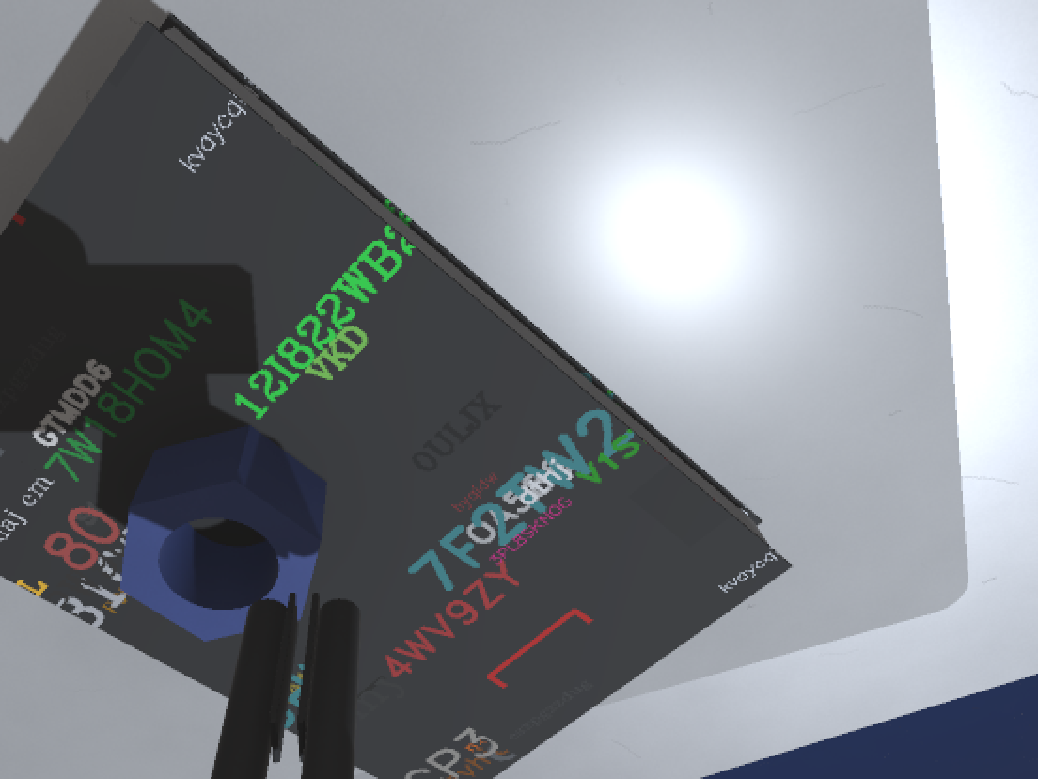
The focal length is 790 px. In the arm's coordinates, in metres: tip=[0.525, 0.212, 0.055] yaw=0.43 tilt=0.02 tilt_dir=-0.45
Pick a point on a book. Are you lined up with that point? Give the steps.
Book: at (341, 367)
Going straight down, the gripper lands at: (311, 556)
Error right in the picture ≈ 0.006 m
Error up in the picture ≈ 0.034 m
Picture right, in the arm's axes = (cos(yaw), sin(yaw)) = (cos(0.43), sin(0.43)) = (0.909, 0.417)
Picture up, in the arm's axes = (-sin(yaw), cos(yaw)) = (-0.417, 0.909)
Move = error right · picture right + error up · picture up = 0.006 · (0.909, 0.417) + 0.034 · (-0.417, 0.909) = (-0.009, 0.033) m
New position = tip + move = (0.525, 0.212) + (-0.009, 0.033) = (0.516, 0.245) m
Distance to move = √((-0.009)² + 0.033²) = 0.034 m
Lined up (within 0.02 m)? 0.034 ≥ 0.02, so no
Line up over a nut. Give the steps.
Nut: at (211, 569)
Going straight down, the gripper lands at: (311, 556)
Error right in the picture ≈ -0.025 m
Error up in the picture ≈ -0.013 m
Picture right, in the arm's axes = (cos(yaw), sin(yaw)) = (cos(0.43), sin(0.43)) = (0.909, 0.417)
Picture up, in the arm's axes = (-sin(yaw), cos(yaw)) = (-0.417, 0.909)
Move = error right · picture right + error up · picture up = -0.025 · (0.909, 0.417) + (-0.013) · (-0.417, 0.909) = (-0.017, -0.022) m
New position = tip + move = (0.525, 0.212) + (-0.017, -0.022) = (0.508, 0.190) m
Distance to move = √((-0.017)² + (-0.022)²) = 0.028 m
Lined up to begin with (within 0.02 m)? 0.028 ≥ 0.02, so no
